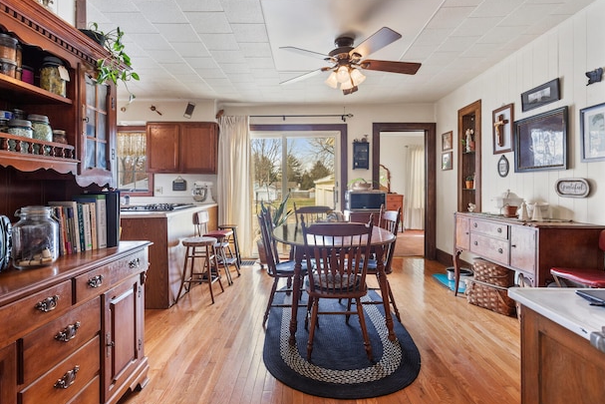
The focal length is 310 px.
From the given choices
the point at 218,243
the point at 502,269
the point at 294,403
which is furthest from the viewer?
the point at 218,243

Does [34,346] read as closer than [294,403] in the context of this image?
Yes

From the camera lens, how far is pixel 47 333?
118 centimetres

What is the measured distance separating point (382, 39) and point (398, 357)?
2231mm

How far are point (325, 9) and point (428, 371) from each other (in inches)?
103

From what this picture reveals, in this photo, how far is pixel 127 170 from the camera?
5.10m

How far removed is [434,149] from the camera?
5069 mm

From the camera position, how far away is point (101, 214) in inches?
69.0

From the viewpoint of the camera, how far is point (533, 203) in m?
2.76

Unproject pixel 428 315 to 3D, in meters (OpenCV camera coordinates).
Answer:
(1.14, 1.03, 2.87)

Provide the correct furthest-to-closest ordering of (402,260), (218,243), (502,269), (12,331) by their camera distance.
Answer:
(402,260) > (218,243) > (502,269) > (12,331)

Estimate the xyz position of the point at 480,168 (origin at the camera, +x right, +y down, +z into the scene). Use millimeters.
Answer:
(2208, -420, 3885)

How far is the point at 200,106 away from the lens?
4.93 metres

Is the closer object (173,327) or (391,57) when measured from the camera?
(173,327)

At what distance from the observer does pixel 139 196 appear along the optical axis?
16.5ft

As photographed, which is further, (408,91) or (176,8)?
(408,91)

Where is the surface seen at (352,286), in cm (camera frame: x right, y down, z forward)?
(35, 60, 222)

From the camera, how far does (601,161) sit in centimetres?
228

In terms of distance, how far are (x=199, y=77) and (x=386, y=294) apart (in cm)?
336

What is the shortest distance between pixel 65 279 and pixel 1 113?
2.36 feet

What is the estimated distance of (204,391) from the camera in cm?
182

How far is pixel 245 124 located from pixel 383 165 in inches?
185

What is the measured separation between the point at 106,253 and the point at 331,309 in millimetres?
2006
